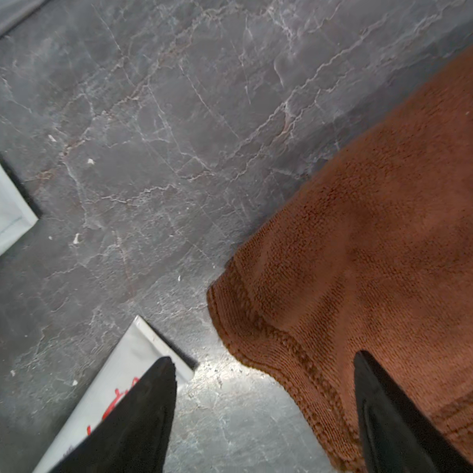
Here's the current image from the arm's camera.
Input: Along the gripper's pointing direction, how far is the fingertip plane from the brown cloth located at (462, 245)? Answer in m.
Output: 0.040 metres along the approach axis.
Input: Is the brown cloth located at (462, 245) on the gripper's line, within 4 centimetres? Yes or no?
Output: no
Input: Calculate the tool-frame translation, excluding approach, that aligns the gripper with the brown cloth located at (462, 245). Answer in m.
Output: It's 0.087 metres to the right and 0.031 metres up in the gripper's frame.
